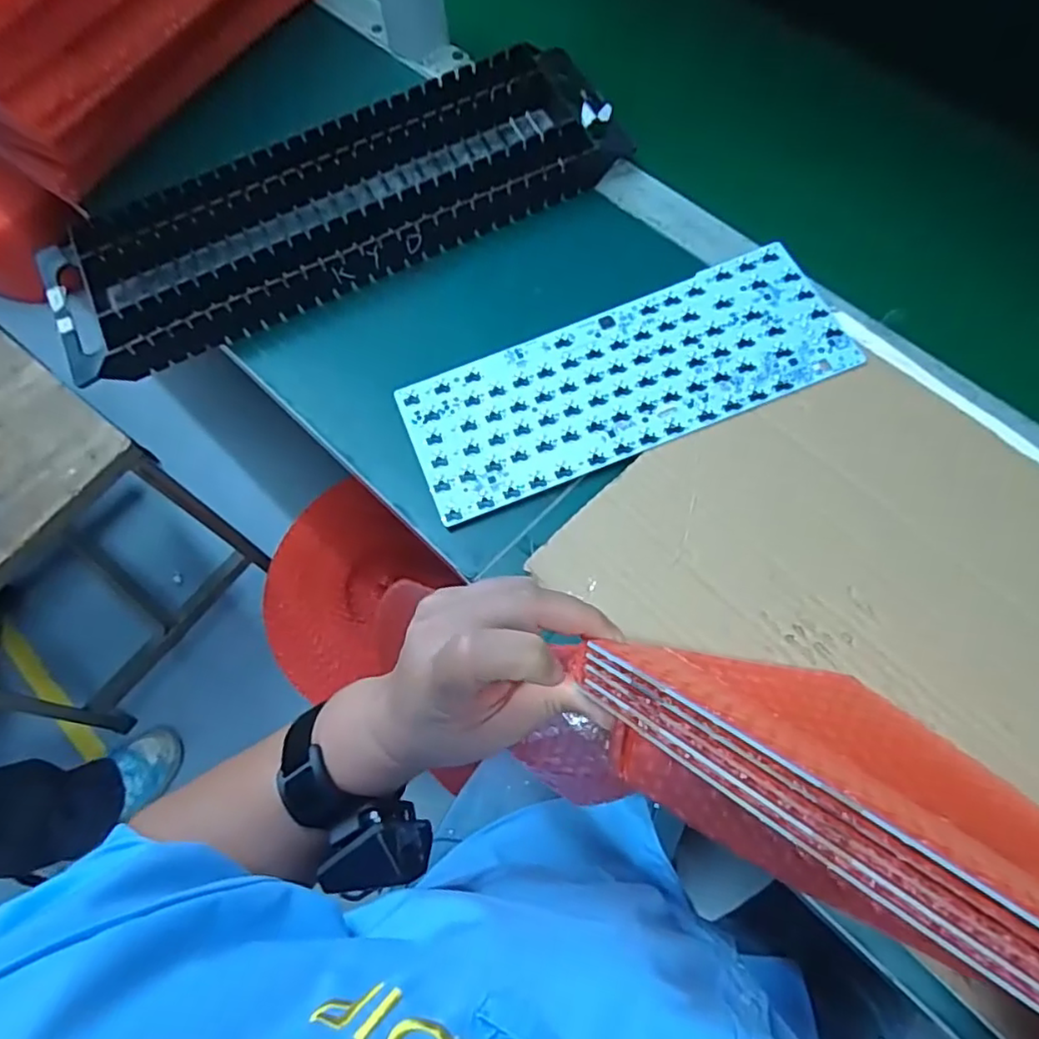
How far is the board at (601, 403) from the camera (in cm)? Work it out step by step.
Endpoints: (420, 468), (828, 306)
Physical size ~ 31.4 cm
Size in pixels = sqrt((828 - 420)**2 + (468 - 306)**2) = 439 px
Focal length ~ 640 px
Depth = focal length * physical size / size in pixels = 640 * 31.4 / 439 = 45.8 cm
